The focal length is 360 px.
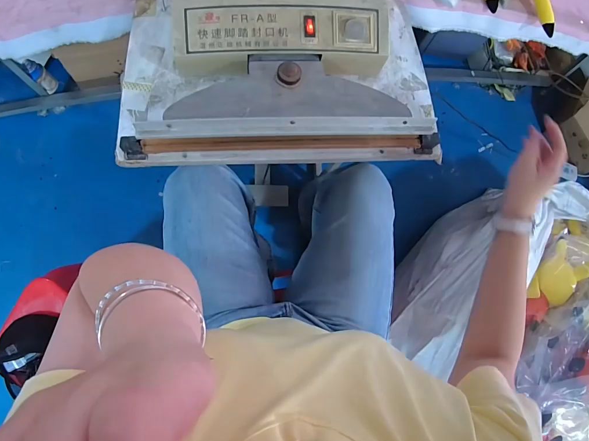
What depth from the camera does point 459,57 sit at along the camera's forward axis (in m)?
1.31

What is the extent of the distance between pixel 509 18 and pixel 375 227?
541mm

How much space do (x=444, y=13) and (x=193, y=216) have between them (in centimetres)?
63.4

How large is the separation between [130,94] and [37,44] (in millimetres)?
290

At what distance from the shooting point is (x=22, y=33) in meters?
0.46

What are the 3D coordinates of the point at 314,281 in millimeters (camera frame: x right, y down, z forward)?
(36, 105, 612)

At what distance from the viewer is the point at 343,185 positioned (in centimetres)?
68.4

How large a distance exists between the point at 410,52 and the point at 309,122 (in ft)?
0.87

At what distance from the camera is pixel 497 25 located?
1.985 ft

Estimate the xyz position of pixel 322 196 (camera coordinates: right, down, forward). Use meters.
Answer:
(0.057, -0.048, 0.726)

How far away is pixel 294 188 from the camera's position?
112.8cm

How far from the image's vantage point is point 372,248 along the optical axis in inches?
24.31

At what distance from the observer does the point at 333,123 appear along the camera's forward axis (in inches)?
16.73

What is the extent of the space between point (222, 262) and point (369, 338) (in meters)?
0.32

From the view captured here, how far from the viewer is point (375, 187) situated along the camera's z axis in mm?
656

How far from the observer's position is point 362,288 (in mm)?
590

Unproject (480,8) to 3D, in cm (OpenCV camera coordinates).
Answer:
(42.0, -41.2, 57.6)
